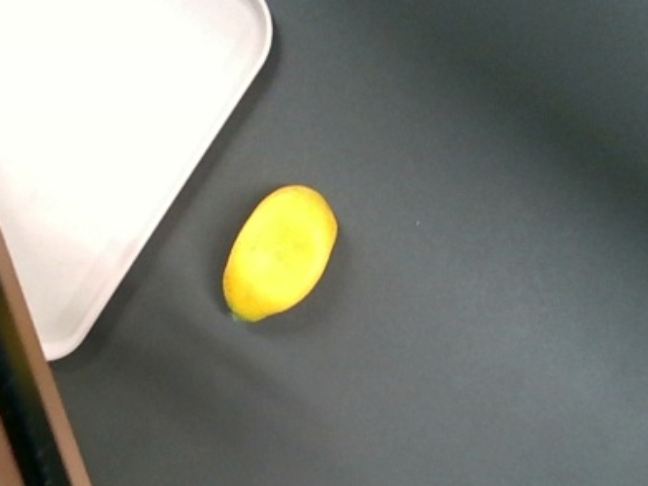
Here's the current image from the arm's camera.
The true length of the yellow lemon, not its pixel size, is 3.4 in.
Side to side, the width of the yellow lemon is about 2.0 in.
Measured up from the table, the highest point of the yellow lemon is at 1.6 in.
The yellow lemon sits 14.2 in from the camera.
